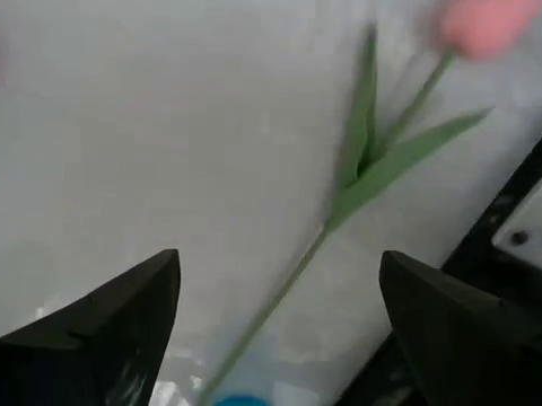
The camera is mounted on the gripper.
| the pink tulip ahead of fingertips along the gripper's pointing direction | 9cm |
| the pink tulip lateral side relative to the gripper | right |
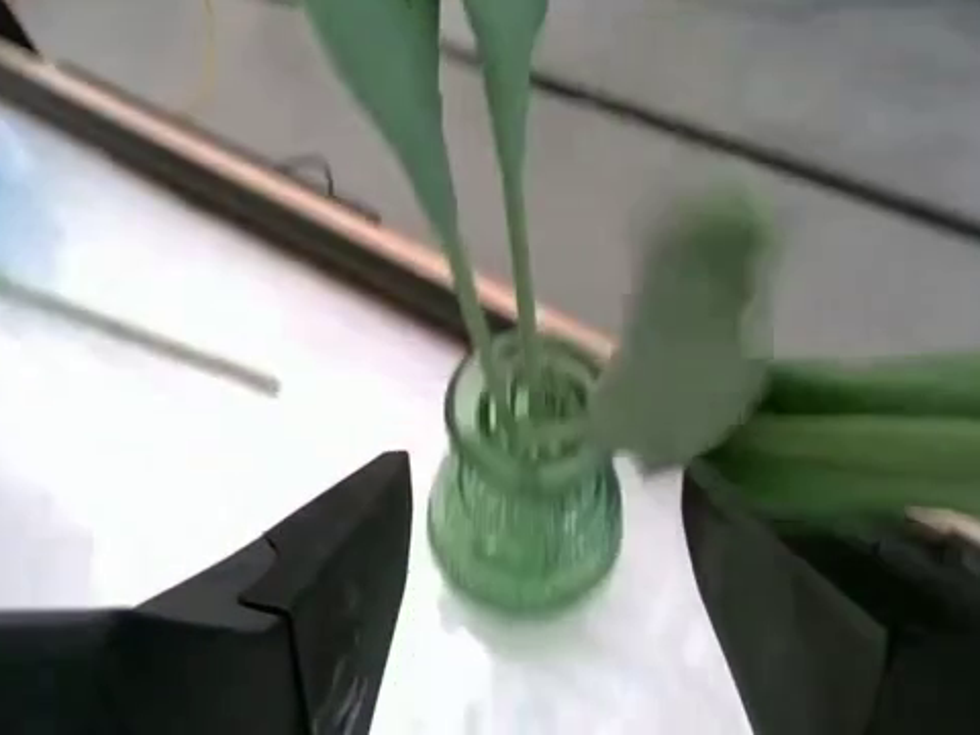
| the vase located at [521, 501] ahead of fingertips along the gripper's pointing direction | 9cm |
